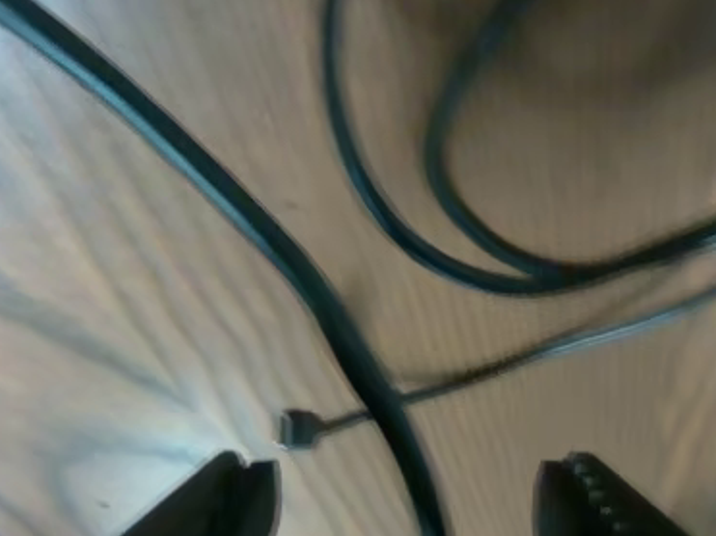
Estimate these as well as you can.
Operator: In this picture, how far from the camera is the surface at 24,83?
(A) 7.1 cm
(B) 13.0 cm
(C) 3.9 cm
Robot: (B) 13.0 cm
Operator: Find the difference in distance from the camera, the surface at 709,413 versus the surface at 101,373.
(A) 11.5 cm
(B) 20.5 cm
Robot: (A) 11.5 cm
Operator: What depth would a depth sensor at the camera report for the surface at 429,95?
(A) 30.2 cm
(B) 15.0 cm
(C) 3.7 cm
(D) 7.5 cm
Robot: (B) 15.0 cm
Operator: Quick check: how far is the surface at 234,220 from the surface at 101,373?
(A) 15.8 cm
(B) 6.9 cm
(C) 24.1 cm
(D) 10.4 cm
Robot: (B) 6.9 cm
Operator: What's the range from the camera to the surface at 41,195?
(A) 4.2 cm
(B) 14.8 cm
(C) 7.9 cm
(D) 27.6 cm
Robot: (B) 14.8 cm
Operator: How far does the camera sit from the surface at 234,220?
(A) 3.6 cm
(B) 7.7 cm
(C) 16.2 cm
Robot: (C) 16.2 cm
